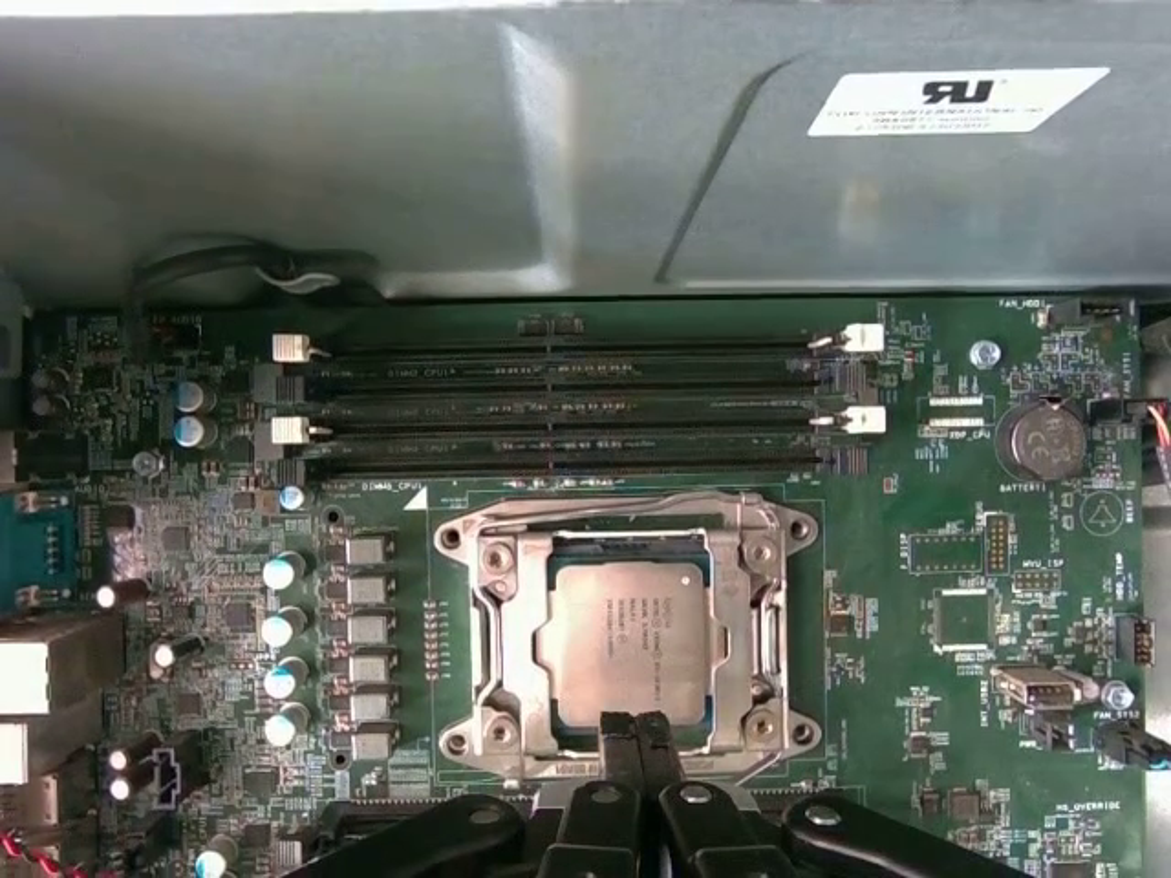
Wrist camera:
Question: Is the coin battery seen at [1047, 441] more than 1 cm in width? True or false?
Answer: true

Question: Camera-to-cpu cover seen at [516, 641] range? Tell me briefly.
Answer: I'd estimate 18.9 cm.

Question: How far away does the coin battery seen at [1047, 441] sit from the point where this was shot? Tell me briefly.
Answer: The coin battery seen at [1047, 441] sits about 19.2 cm away.

